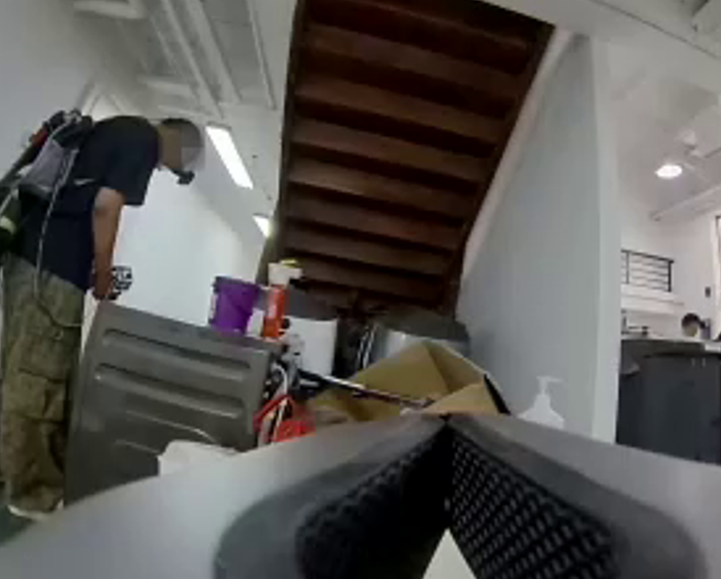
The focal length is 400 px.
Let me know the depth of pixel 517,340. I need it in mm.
1871
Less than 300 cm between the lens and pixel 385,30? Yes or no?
yes
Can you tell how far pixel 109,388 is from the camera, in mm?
1031
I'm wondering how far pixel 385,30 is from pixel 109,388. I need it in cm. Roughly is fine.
192
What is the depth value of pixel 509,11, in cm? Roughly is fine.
161
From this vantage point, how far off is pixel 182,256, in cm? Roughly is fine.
421
